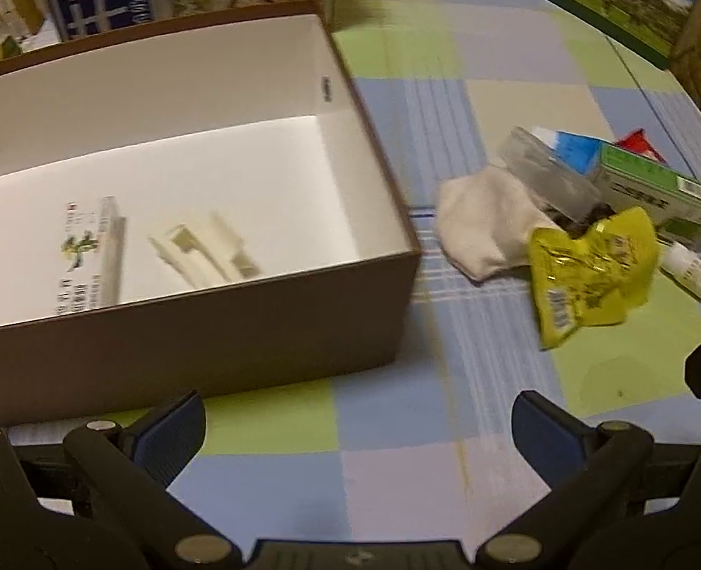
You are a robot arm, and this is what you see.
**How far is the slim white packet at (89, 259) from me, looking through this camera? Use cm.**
33.4 cm

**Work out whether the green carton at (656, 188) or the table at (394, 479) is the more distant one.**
the green carton

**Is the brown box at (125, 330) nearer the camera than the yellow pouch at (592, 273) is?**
yes

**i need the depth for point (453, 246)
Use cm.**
37.1 cm

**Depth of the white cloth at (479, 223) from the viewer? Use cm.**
36.5 cm

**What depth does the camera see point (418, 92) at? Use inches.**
19.2 in

